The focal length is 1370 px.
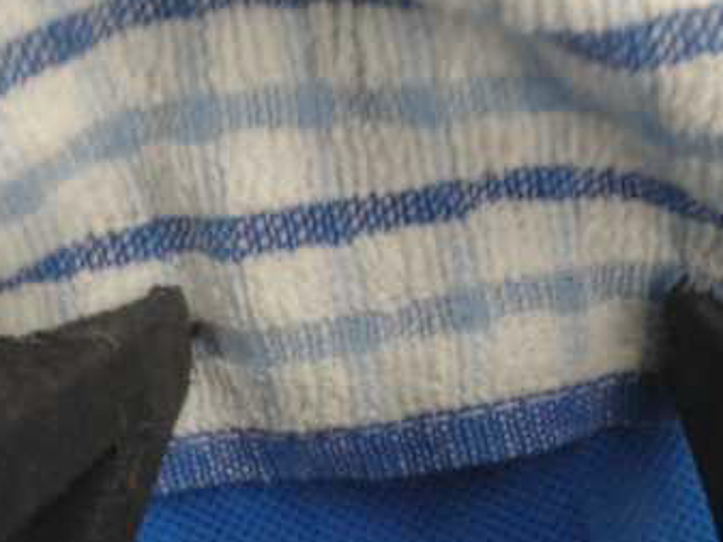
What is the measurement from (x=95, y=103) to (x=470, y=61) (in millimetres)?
41

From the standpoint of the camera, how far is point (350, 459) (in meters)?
0.16

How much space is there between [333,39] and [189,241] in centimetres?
2.9

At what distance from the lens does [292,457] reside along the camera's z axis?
162 mm

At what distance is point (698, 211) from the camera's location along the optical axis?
0.15m

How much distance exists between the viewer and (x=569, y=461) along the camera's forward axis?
0.17 meters

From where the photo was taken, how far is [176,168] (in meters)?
0.15

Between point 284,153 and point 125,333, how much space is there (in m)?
0.03

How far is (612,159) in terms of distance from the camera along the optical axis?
14.8cm

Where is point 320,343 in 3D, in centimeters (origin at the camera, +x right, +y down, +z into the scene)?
(-0.5, 0.8, 15.5)

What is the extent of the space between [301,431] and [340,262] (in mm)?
21

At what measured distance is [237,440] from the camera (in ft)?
0.53

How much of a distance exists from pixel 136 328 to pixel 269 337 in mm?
16

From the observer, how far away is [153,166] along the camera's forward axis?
152mm

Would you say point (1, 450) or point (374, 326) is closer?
point (1, 450)

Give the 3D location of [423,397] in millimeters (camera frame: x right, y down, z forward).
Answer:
(7, 15, 158)

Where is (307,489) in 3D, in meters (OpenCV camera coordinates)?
(-0.007, 0.027, 0.167)

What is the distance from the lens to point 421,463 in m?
0.16

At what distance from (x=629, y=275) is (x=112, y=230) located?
0.195ft

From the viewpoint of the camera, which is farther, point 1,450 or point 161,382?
point 161,382
